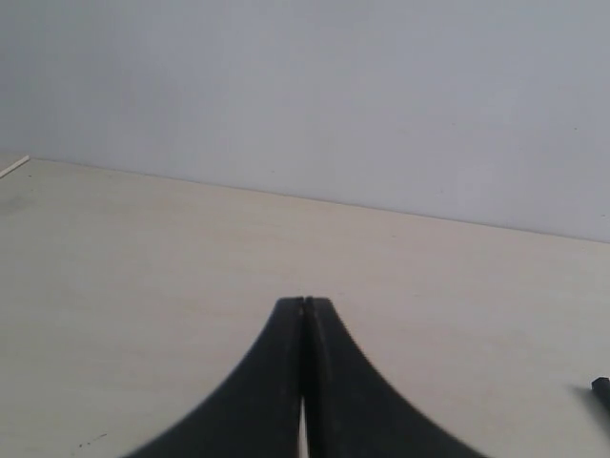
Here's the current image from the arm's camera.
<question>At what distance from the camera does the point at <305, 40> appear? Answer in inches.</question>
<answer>Roughly 22.2 inches.</answer>
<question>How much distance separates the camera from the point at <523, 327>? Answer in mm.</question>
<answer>The depth is 474 millimetres.</answer>
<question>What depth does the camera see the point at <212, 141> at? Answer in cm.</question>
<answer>It's about 65.0 centimetres away.</answer>
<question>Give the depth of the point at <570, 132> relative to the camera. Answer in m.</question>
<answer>About 0.582 metres.</answer>
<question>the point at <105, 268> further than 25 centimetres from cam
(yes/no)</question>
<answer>Yes</answer>
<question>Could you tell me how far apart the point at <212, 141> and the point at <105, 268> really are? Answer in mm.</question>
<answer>Roughly 245 millimetres in a straight line.</answer>
